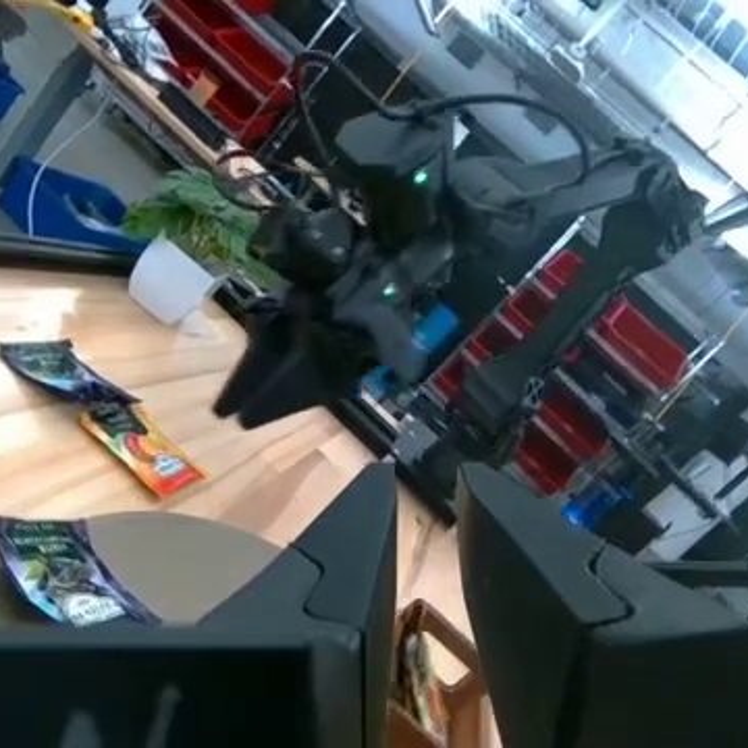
Question: How far forward is the dark sachet @ (44, 362), measured from the fingertips along where the gripper points? Reply in plain English.
Answer: Approximately 31.4 cm.

Question: sideways offset the dark sachet @ (44, 362) vs gripper
Reply in plain English.
Answer: About 22.0 cm to the left, I think.

